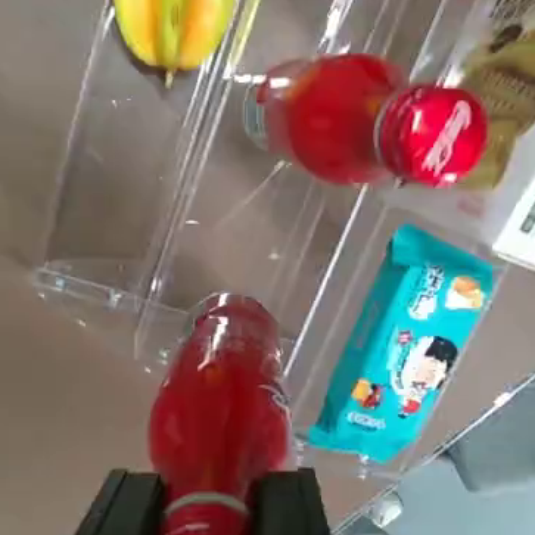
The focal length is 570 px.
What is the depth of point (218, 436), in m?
0.146
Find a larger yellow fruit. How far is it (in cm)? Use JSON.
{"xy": [171, 3], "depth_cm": 30.7}
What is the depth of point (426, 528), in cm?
154.8
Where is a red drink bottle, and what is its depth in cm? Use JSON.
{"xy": [220, 408], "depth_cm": 15.5}
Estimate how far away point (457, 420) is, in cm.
53.4
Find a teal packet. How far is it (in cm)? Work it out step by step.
Pixel: (400, 350)
Edge pixels: (357, 455), (451, 244)
Apparent size = √((451 - 357)² + (455 - 244)²) = 231 px
Physical size ≈ 11.6 cm
Depth = focal length · physical size / apparent size = 570 · 11.6 / 231 = 28.6 cm
